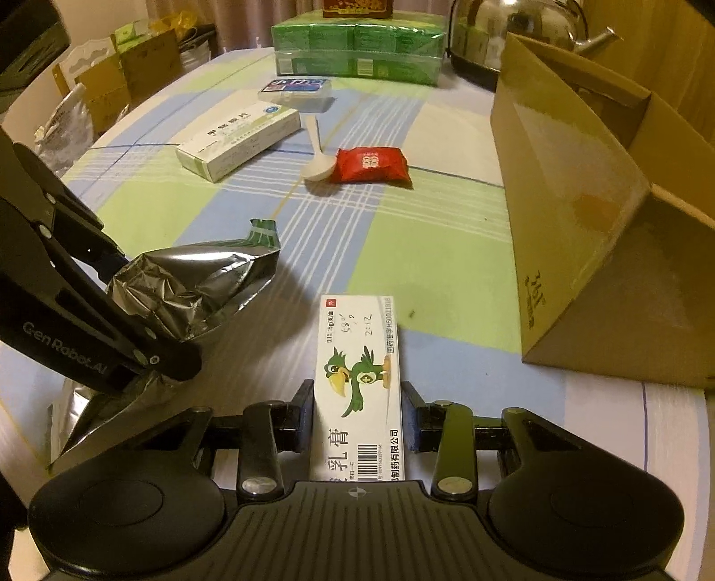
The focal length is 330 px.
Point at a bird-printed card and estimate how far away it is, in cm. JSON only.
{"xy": [356, 444], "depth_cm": 11.6}
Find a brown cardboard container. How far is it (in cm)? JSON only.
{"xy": [609, 180], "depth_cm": 9.4}
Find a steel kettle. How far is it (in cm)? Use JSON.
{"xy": [475, 63], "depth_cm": 38.7}
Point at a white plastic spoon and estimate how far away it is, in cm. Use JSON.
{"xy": [321, 166], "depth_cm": 26.2}
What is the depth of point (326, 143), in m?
0.305
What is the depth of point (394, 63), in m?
0.383
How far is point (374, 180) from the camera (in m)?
0.267
